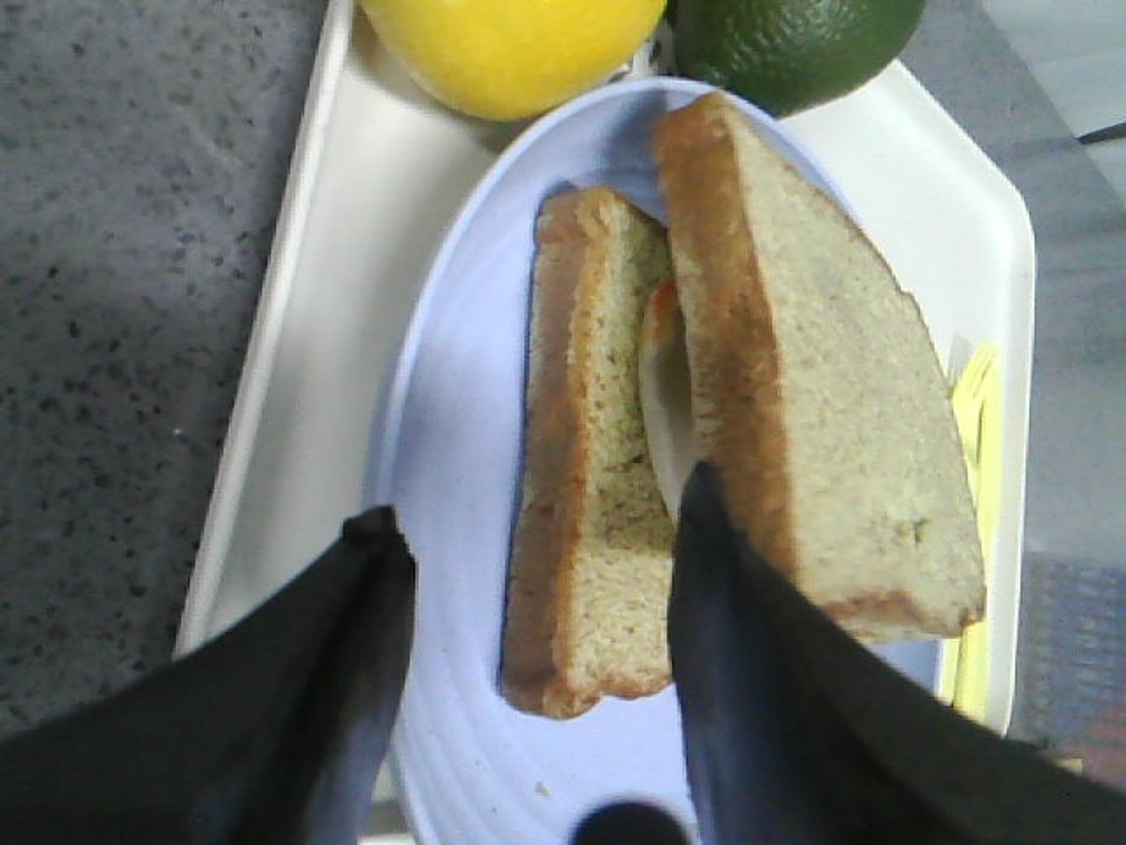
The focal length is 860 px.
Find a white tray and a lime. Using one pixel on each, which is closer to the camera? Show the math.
White tray: pixel (384, 171), depth: about 19.0 cm
Lime: pixel (787, 53), depth: about 22.9 cm
Comparison: 19.0 < 22.9
Closer: white tray
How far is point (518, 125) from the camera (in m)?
0.217
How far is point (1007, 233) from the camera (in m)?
0.430
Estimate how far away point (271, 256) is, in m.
0.167
